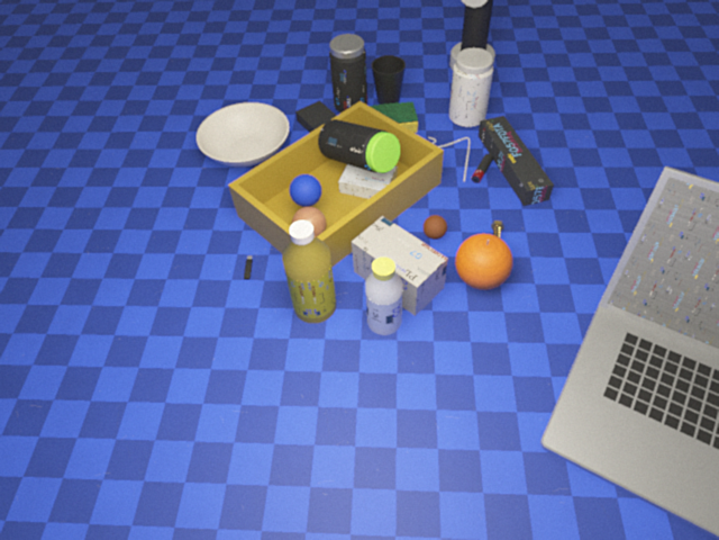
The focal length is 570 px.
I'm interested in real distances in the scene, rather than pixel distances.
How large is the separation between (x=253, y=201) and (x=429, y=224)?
28.1cm

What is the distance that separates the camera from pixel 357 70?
3.488 feet

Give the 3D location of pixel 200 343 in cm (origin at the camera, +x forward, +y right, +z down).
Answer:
(83.0, -23.1, 10.7)

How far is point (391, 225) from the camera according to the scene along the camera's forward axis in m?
0.856

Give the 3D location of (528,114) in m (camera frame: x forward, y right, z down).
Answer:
(1.121, 0.332, -0.306)

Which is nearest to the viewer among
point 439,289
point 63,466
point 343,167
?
point 63,466

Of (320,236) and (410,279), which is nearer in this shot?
(410,279)

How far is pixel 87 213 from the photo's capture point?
3.297 ft

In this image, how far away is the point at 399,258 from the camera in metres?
0.817

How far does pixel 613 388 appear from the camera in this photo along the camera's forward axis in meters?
0.747

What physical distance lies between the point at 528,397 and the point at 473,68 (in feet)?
1.899

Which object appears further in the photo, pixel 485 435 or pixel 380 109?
pixel 380 109

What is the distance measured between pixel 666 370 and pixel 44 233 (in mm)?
994

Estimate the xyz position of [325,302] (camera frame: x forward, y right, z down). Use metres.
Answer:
(0.811, -0.049, 0.045)

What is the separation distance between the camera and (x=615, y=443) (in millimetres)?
702

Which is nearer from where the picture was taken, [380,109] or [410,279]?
[410,279]

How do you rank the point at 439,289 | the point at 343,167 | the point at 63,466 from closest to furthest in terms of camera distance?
the point at 63,466
the point at 439,289
the point at 343,167

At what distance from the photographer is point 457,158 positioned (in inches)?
41.41

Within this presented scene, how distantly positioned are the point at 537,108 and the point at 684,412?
648mm

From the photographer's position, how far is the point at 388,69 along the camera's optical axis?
45.06 inches

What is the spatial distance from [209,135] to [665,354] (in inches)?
33.36

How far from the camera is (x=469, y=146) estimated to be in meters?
1.065

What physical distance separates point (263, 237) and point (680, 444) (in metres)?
0.663
